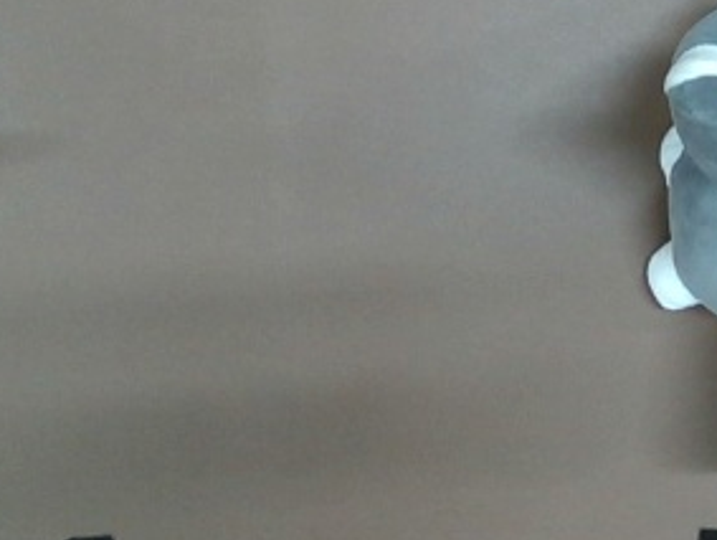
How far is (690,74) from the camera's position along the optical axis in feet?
1.35

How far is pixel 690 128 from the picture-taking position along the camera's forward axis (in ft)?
1.44

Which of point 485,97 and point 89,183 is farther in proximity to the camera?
point 89,183

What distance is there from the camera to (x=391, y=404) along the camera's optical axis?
0.61 metres

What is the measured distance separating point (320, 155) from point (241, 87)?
0.06 metres

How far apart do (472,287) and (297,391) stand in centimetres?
12.4

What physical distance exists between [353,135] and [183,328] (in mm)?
157

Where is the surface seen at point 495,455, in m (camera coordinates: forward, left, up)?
(0.602, -0.084, -0.112)

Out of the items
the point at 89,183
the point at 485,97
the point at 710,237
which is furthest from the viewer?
the point at 89,183

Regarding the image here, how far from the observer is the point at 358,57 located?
1.910 ft

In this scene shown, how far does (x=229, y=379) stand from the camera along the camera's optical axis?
618mm

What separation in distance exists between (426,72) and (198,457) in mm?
273

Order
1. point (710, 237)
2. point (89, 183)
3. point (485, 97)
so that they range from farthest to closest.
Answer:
point (89, 183) > point (485, 97) > point (710, 237)

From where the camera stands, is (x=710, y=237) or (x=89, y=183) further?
(x=89, y=183)

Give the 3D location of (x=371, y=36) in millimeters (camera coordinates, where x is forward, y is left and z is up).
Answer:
(580, -8, 139)

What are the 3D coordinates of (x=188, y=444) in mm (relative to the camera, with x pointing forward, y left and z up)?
(626, 102, -106)

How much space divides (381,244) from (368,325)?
0.05 metres

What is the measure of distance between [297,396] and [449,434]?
9.5 centimetres

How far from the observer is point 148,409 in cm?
62.7

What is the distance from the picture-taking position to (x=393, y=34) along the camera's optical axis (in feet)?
1.90

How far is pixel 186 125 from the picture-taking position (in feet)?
1.97

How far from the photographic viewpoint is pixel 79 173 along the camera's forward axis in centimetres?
61.4
